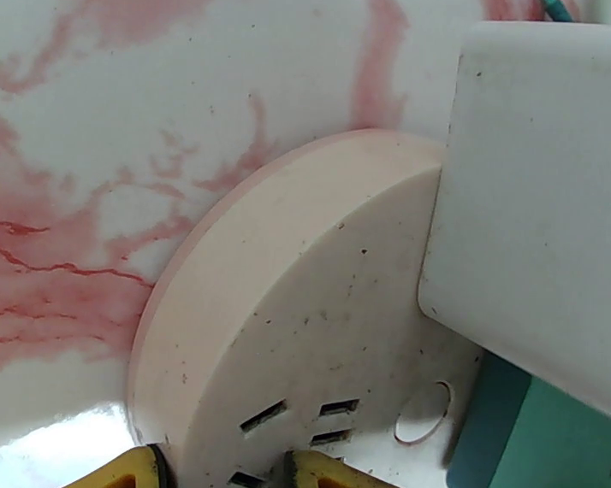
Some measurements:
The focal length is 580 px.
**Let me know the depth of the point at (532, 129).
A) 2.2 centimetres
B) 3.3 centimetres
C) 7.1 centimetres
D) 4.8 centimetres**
C

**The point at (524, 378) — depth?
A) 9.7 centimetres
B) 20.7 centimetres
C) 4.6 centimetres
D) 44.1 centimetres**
A

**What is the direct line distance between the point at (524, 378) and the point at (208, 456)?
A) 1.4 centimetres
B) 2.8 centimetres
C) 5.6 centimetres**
C

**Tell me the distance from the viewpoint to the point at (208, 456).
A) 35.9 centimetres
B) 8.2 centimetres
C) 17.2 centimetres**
B

